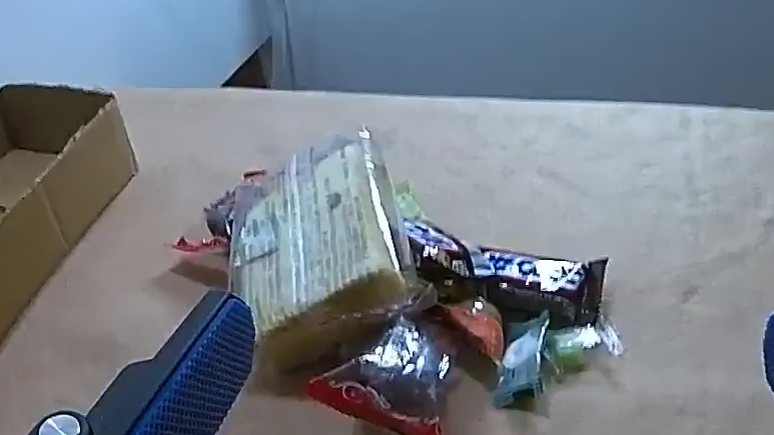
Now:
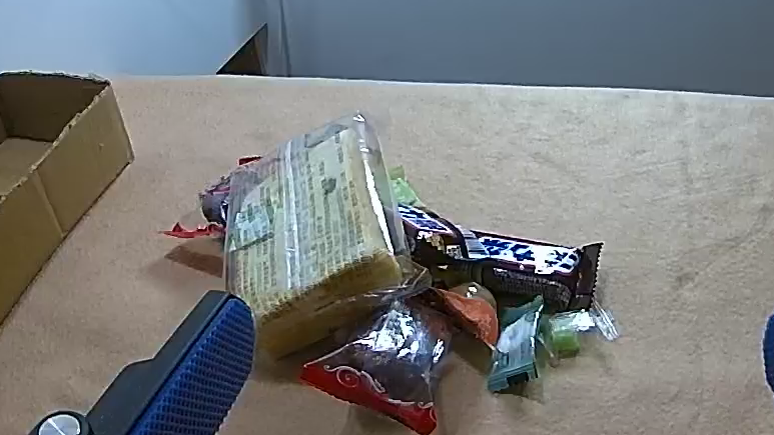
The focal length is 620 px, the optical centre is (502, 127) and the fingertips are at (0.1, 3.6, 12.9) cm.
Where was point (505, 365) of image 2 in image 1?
[511, 380]
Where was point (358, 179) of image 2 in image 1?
[364, 194]
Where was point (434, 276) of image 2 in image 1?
[439, 292]
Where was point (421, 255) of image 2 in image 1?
[426, 271]
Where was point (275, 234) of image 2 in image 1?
[280, 249]
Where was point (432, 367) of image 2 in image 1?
[437, 383]
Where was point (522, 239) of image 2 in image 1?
[527, 254]
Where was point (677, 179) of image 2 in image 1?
[682, 193]
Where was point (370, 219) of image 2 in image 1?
[376, 234]
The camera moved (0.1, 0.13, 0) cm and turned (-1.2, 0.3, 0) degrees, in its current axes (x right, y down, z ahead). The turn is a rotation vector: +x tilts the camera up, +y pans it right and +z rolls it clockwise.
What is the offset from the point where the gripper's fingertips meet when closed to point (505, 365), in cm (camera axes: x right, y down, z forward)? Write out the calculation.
Match in image 1: (511, 380)
Lens distortion: small
With the camera's turn undone = (511, 380) rotated by (1.2, -0.3, 0) degrees = (508, 365)
Shift in x = 508 - 505 = 3 px, too small to triangulate
Depth by eye ≈ 25.4 cm
Right of the camera ≈ 0.1 cm
Down from the camera ≈ 10.3 cm
From the fingertips = (right, down, depth) - fingertips = (0.1, 10.3, 25.4) - (0.1, 3.6, 12.9) = (0.0, 6.7, 12.5) cm
Between the fingers? no
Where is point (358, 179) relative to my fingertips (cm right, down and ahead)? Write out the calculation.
Match in image 1: (364, 194)
Lens distortion: small
With the camera's turn undone = (364, 194) rotated by (1.2, -0.3, 0) degrees = (361, 181)
Shift in x = 361 - 358 = 3 px, too small to triangulate
Depth by eye ≈ 28.3 cm
Right of the camera ≈ -6.7 cm
Down from the camera ≈ 2.5 cm
From the fingertips = (right, down, depth) - fingertips = (-6.7, 2.5, 28.3) - (0.1, 3.6, 12.9) = (-6.8, -1.1, 15.4) cm
Between the fingers? no
